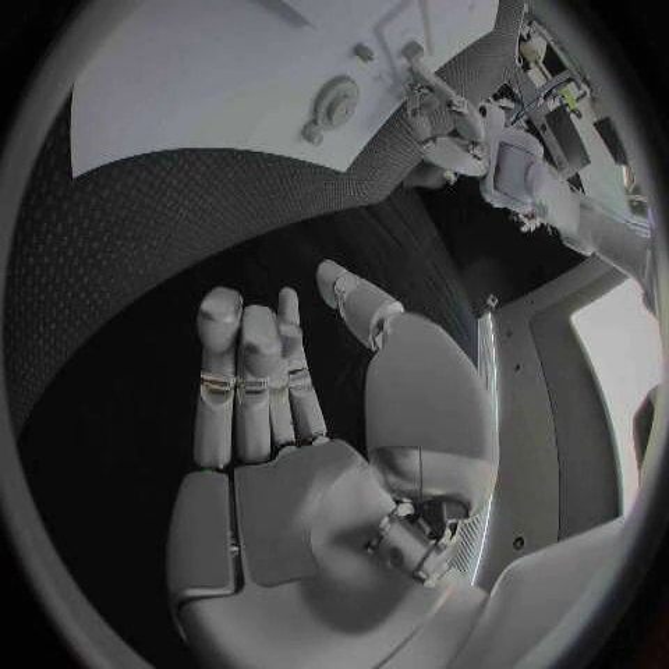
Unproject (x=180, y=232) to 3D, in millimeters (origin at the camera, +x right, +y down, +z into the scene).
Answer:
(-176, -97, 169)

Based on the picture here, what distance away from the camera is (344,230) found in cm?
107.4

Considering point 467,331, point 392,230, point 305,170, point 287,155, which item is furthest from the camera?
point 467,331

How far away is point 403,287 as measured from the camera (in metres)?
1.310

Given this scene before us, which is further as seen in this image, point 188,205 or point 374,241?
point 374,241

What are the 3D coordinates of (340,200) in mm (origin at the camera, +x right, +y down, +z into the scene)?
(32, -278, 440)

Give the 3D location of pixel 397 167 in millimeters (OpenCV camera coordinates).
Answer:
(219, -420, 482)

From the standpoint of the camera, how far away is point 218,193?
0.567ft

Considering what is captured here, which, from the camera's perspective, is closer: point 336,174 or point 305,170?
point 305,170

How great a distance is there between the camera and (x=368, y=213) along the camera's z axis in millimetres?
1241

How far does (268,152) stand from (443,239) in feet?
8.480

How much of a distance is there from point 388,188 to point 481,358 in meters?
2.369

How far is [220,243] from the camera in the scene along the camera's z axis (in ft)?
0.817

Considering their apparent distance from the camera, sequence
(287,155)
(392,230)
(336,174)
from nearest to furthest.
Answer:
(287,155) < (336,174) < (392,230)

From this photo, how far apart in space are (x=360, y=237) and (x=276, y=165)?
1030 mm

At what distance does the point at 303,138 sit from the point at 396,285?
1.197 metres

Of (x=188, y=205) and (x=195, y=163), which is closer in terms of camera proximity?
(x=195, y=163)

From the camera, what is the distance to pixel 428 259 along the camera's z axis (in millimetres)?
1648

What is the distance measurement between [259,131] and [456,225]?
2578mm

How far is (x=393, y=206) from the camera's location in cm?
146.3

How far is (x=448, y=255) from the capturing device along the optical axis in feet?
6.586

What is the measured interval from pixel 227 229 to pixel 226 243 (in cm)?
2.5

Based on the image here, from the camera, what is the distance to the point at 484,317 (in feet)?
7.076
